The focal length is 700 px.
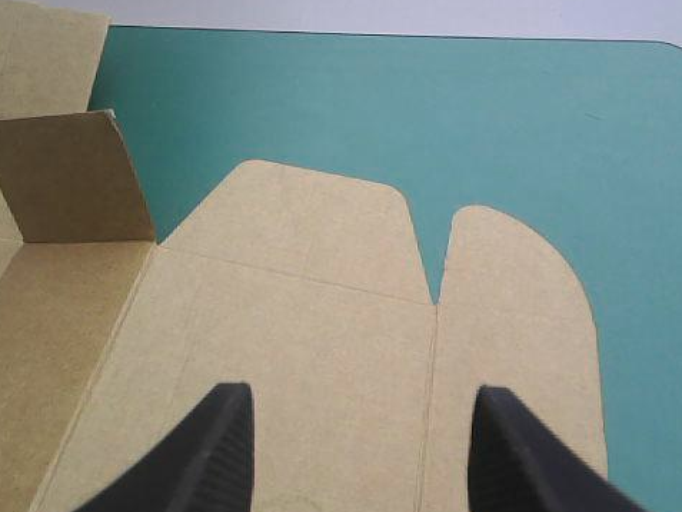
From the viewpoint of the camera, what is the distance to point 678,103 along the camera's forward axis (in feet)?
1.925

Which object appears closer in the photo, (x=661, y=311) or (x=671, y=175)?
(x=661, y=311)

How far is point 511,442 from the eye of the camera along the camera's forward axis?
0.097m

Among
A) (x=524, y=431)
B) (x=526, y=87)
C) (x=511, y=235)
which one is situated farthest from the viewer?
(x=526, y=87)

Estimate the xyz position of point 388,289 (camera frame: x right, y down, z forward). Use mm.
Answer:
(31, 22, 465)

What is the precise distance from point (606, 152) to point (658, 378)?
0.200 metres

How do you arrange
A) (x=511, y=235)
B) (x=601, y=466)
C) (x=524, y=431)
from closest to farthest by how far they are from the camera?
(x=524, y=431), (x=601, y=466), (x=511, y=235)

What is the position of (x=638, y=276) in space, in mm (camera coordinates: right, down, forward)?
(199, 14, 472)

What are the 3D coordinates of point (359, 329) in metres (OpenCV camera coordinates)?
(0.012, 0.047, 0.446)

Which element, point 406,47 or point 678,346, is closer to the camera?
point 678,346

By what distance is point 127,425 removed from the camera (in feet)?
1.311

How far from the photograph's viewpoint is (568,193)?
0.521 metres

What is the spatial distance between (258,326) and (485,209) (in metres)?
0.188

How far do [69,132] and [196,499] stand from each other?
38.6 cm

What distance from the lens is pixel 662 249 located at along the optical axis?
0.487 m

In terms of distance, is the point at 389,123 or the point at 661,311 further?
the point at 389,123

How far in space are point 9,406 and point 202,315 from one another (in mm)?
118

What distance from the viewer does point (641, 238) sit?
1.618 feet

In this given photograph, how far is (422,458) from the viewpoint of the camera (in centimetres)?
39.1

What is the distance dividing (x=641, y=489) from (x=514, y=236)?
0.604 ft

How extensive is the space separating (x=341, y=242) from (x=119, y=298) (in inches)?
5.89

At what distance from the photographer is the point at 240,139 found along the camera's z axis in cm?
55.2

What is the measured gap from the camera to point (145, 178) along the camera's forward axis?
0.524 m
